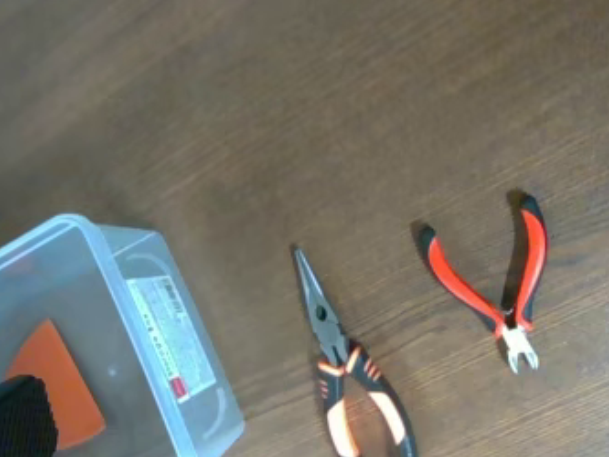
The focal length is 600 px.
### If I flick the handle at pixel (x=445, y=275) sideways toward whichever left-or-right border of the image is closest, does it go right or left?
right

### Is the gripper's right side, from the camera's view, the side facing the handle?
yes

